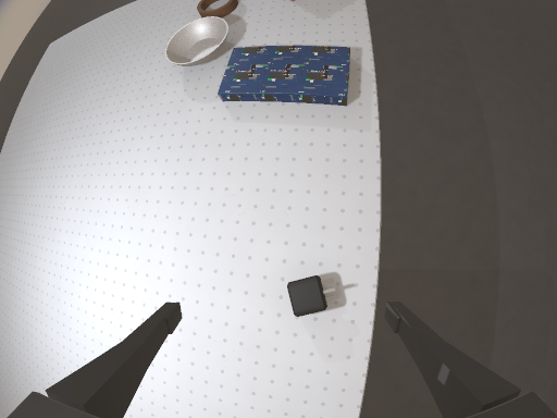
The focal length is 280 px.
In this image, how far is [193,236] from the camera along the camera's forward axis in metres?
0.413

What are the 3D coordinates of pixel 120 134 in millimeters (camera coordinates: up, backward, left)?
(151, -501, 322)

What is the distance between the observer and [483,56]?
1.037 m

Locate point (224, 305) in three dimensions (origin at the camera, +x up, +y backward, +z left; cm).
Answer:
(-13.5, -37.8, 7.6)

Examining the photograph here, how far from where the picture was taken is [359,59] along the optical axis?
0.429m

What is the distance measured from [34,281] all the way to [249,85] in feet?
2.116

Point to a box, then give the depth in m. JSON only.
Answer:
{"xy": [287, 74], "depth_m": 0.418}

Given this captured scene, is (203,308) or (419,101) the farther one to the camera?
(419,101)

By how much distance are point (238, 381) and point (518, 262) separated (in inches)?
43.37

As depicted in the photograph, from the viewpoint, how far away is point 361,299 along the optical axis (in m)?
0.344

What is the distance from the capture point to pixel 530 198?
856mm

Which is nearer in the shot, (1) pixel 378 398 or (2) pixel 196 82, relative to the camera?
(2) pixel 196 82

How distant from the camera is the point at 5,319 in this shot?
48.1 centimetres

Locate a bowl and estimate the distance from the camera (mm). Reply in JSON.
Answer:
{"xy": [197, 41], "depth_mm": 514}

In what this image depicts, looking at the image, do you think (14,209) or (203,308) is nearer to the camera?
(203,308)

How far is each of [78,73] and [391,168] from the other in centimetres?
111.3

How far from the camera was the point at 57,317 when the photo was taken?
1.440ft

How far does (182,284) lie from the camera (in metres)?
0.398

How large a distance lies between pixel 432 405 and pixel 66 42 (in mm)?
1907

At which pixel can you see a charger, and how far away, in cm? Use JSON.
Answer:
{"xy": [309, 295], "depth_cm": 32.7}
